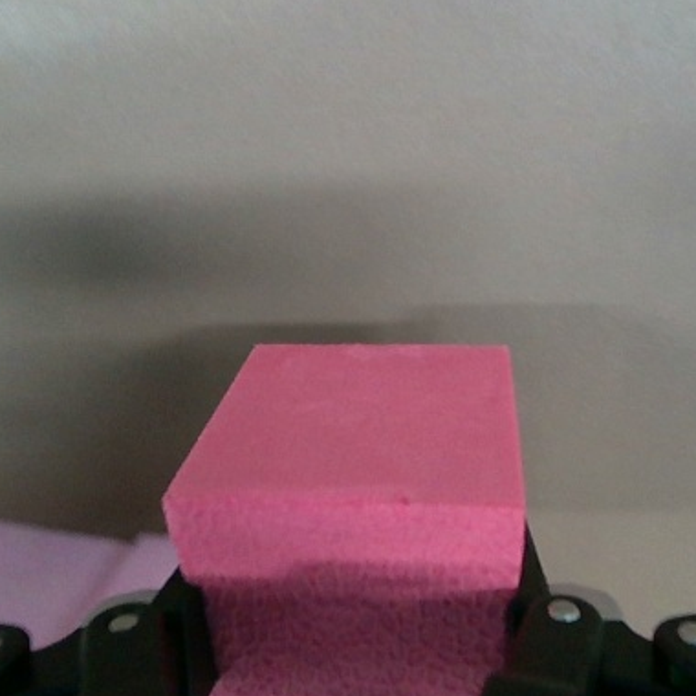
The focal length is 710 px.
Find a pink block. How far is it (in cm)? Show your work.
Position in the image: (347, 493)
Opposite edges: (171, 533), (522, 533)
Size in the image = 522 − 171 = 351 px
Actual size ≈ 5.8 cm
Depth = focal length × actual size / size in the image = 710 × 5.8 / 351 = 11.7 cm
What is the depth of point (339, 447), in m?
0.125
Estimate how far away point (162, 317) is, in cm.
23.2
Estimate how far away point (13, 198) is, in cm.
22.4
